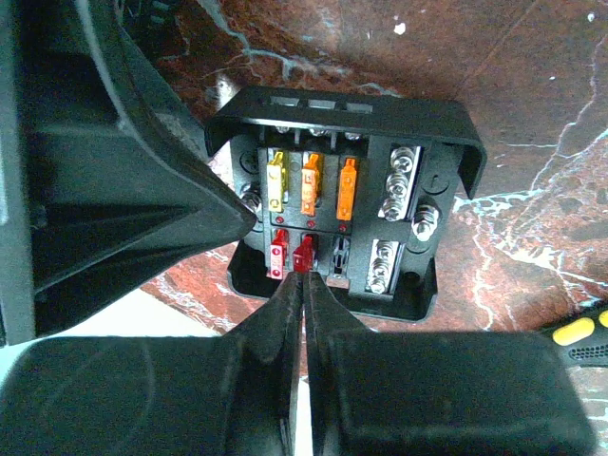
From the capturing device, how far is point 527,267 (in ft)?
0.56

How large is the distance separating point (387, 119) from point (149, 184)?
71 mm

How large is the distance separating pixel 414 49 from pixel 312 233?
7.3 centimetres

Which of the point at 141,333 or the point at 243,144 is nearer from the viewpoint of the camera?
the point at 243,144

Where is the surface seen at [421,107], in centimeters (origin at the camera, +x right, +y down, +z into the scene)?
(3.7, -4.0, 12.1)

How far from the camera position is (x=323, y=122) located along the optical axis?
112 mm

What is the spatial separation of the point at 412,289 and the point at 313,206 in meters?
0.06

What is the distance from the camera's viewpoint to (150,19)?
0.389ft

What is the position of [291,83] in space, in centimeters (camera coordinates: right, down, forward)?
(-0.6, -5.5, 13.7)

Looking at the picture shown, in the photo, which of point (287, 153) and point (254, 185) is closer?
point (287, 153)

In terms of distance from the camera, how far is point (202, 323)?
245 millimetres

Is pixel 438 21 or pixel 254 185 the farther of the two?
pixel 254 185

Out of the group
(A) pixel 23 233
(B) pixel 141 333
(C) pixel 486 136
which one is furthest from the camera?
(B) pixel 141 333

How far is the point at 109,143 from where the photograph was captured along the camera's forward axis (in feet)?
0.25

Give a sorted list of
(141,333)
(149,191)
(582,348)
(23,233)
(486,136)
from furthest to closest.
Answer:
(141,333) > (582,348) > (486,136) > (149,191) > (23,233)

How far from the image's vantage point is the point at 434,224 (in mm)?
138

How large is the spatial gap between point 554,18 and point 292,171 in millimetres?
93

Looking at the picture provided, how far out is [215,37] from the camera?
13.2 cm

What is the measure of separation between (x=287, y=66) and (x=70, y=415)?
130 millimetres

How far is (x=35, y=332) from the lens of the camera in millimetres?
91

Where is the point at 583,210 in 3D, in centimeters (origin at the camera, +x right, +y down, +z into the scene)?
(11.1, -0.8, 14.7)

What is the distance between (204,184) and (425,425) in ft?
0.28

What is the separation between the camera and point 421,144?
0.384 ft
